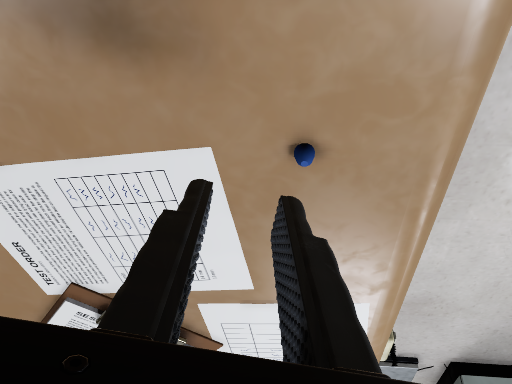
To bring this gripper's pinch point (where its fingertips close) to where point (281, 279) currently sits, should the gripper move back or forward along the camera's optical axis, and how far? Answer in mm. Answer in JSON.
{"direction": "back", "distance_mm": 53}

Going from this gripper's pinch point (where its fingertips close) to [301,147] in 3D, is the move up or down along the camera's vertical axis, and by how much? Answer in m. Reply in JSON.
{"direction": "up", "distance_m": 0.046}

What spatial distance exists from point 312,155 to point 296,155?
0.013 metres

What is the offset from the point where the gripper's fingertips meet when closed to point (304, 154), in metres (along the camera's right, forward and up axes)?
(0.046, 0.129, 0.040)

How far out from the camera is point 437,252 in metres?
1.637

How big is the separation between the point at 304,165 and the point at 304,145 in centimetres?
1.7

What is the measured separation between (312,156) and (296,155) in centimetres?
1.3

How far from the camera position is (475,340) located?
2.075m

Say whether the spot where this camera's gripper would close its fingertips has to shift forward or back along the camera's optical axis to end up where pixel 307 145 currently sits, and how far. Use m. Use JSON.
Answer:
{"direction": "forward", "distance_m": 0.134}

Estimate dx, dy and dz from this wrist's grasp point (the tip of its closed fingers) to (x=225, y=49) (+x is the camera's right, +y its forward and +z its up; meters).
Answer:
(-0.015, 0.087, 0.110)

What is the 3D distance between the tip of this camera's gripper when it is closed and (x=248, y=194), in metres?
0.184

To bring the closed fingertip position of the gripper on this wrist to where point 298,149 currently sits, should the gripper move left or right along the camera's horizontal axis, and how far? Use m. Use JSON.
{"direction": "right", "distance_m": 0.042}

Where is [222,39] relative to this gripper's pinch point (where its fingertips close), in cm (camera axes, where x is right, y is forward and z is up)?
(-1.7, 8.2, 11.6)

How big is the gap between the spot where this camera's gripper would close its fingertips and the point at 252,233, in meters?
0.225

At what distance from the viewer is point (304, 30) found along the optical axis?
281mm

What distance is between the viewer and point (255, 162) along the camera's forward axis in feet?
1.194

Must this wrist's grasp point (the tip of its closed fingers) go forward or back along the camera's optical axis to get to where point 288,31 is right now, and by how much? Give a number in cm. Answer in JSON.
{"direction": "forward", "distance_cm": 7.4}

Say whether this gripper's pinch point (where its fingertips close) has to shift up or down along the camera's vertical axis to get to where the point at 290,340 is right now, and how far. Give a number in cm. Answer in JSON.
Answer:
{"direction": "down", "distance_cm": 3.5}

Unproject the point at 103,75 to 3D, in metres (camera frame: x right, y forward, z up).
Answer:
(-0.117, 0.317, 0.089)

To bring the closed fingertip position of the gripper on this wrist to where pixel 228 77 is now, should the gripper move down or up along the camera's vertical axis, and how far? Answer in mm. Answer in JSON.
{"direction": "up", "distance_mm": 95}
